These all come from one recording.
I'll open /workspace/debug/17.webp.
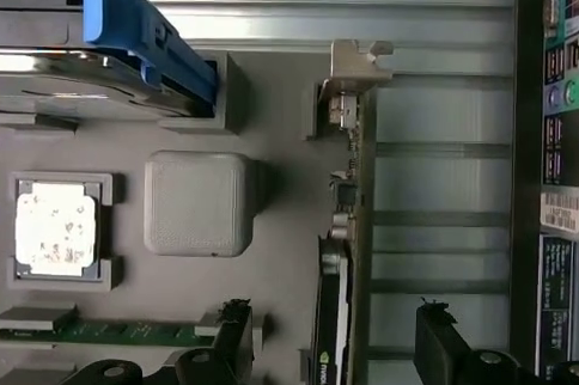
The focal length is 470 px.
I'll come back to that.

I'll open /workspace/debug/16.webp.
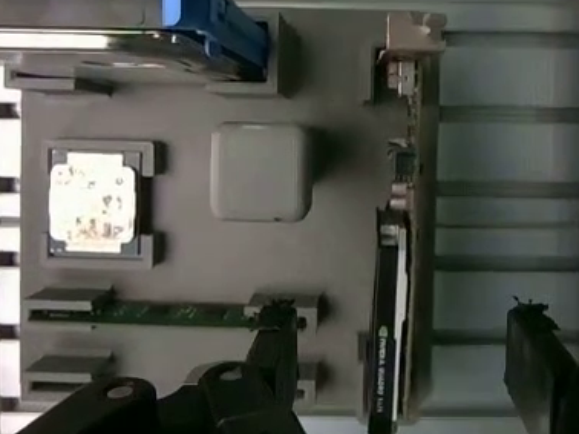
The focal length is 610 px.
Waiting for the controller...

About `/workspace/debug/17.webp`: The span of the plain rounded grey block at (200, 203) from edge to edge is 31 millimeters.
